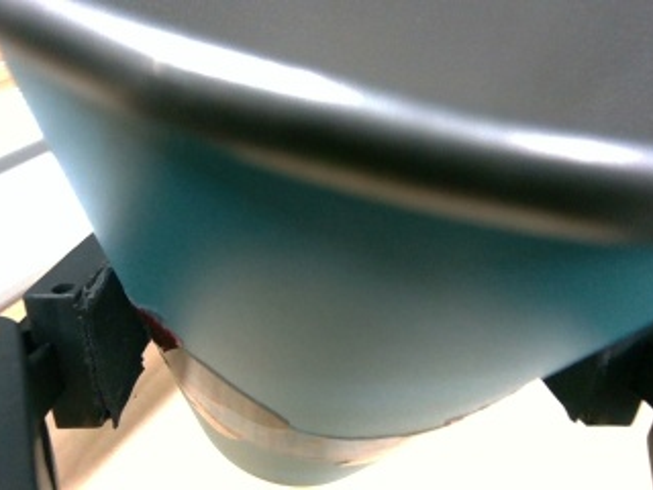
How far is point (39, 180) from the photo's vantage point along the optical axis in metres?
0.250

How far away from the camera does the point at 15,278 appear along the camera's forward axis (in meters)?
0.208

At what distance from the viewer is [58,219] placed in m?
0.234

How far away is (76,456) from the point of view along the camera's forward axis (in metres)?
0.171

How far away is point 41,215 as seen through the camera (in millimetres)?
235

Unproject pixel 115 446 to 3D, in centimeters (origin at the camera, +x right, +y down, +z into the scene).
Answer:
(-8.8, 8.3, 17.7)

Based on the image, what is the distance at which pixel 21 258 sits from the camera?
215 mm

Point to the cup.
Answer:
(374, 307)

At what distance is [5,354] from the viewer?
0.208ft

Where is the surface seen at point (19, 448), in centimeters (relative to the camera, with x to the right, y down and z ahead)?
(-3.7, 2.5, 5.0)

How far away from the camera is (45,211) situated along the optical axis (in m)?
0.237
